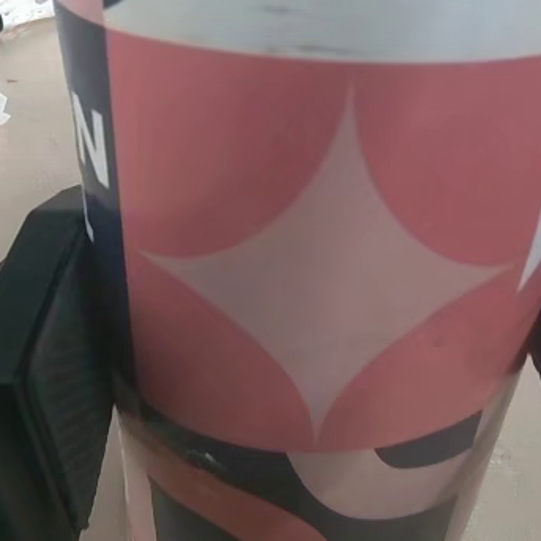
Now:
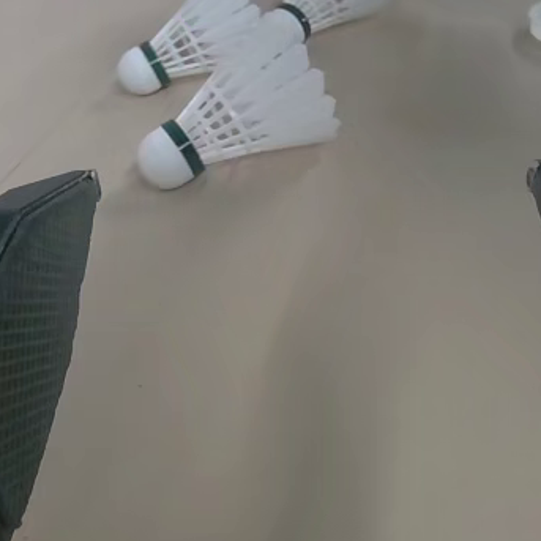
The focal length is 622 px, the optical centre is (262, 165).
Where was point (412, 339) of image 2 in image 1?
hidden
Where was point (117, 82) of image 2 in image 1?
out of view
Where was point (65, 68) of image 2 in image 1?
out of view
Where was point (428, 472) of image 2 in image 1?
hidden
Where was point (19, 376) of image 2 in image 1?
on the gripper
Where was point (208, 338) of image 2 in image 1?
out of view
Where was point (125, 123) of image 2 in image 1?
out of view
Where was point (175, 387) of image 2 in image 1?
out of view
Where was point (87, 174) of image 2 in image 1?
out of view
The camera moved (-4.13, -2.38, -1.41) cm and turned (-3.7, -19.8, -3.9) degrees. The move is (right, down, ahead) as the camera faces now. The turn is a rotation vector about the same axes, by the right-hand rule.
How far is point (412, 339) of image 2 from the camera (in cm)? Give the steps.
Match in image 1: hidden, so can't triangulate
Estimated depth ≈ 17.9 cm
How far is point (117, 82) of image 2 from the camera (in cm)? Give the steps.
Match in image 1: out of view, so can't triangulate
Estimated depth ≈ 35.1 cm
